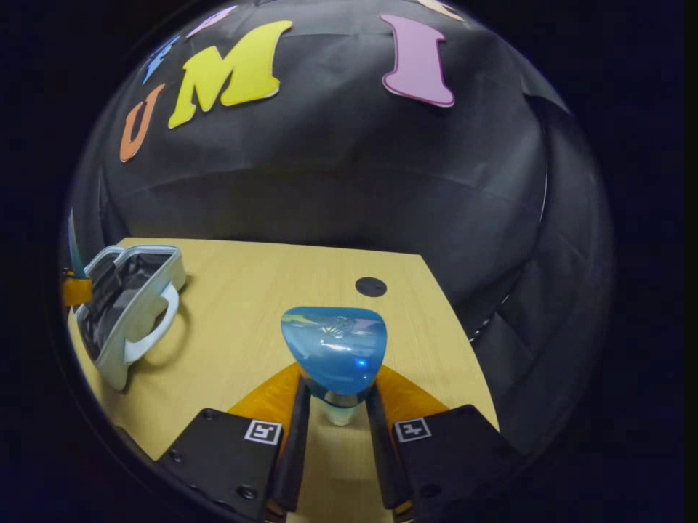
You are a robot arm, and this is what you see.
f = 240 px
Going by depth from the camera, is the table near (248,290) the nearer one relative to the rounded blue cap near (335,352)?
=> No.
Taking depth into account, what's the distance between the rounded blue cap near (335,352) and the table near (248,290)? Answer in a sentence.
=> It comes to 12.8 inches.
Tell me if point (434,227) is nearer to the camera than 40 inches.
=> Yes.
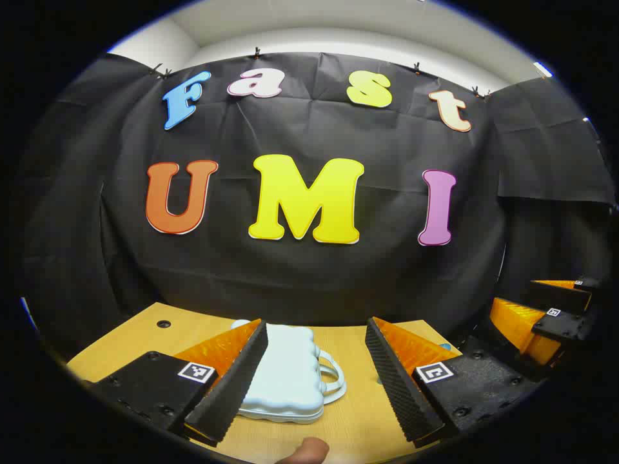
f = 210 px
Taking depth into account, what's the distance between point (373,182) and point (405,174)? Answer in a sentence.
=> It comes to 4.7 inches.
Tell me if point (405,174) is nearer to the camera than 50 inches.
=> Yes.
